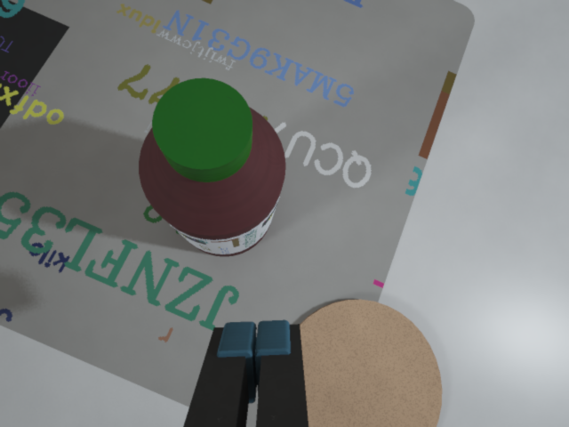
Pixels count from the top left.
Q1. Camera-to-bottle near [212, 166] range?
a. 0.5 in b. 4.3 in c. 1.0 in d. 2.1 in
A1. b.

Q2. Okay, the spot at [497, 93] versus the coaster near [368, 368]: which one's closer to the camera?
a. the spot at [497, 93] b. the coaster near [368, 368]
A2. b.

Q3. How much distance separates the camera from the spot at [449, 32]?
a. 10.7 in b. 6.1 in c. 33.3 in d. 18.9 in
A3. a.

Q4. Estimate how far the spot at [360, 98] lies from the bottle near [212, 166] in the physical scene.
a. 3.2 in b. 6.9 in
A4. b.

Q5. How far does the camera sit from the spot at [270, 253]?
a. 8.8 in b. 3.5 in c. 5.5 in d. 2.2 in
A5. a.

